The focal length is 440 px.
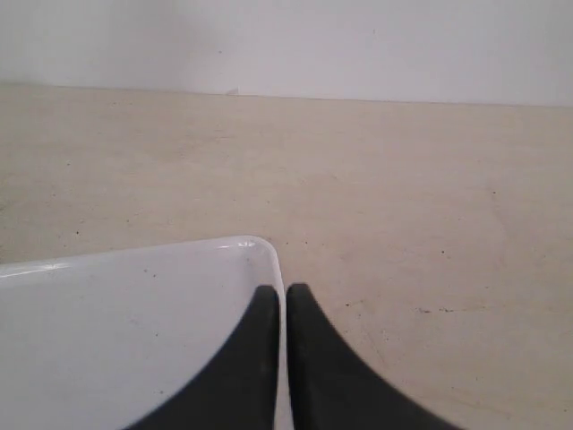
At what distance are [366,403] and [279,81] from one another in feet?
2.187

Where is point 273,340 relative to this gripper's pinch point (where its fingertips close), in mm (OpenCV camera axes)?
(-4, -5, -32)

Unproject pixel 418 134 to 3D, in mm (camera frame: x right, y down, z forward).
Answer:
(177, -82, 590)

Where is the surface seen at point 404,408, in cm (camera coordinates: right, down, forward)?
(1.7, 3.1, 6.5)

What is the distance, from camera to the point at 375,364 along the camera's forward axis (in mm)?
306

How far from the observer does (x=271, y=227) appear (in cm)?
43.4

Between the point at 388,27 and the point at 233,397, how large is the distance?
63.4 cm

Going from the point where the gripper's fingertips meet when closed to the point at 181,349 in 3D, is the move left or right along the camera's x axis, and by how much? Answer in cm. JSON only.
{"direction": "left", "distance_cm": 7.7}

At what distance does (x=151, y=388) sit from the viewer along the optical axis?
0.296m

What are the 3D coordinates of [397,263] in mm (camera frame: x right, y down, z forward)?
(98, 59, 387)

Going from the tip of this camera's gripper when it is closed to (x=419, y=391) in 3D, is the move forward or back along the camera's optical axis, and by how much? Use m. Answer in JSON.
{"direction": "forward", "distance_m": 0.170}

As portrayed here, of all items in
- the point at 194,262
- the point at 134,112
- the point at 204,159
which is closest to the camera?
the point at 194,262

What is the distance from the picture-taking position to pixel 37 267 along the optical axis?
390 mm

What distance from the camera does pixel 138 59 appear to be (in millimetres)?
713

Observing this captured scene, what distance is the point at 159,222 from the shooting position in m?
0.445

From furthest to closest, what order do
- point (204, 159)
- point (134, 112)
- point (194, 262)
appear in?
1. point (134, 112)
2. point (204, 159)
3. point (194, 262)

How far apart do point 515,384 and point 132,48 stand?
672 mm

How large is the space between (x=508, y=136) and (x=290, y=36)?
13.06 inches

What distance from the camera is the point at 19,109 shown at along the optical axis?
2.274 ft

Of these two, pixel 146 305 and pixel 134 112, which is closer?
pixel 146 305

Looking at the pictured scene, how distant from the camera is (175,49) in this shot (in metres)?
0.693

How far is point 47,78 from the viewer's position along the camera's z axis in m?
0.765

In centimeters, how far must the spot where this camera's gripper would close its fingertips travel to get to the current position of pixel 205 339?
22.7

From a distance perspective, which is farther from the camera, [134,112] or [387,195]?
[134,112]

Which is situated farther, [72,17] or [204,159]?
[72,17]

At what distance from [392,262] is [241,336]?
318 mm

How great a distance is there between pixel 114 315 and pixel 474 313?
0.278 metres
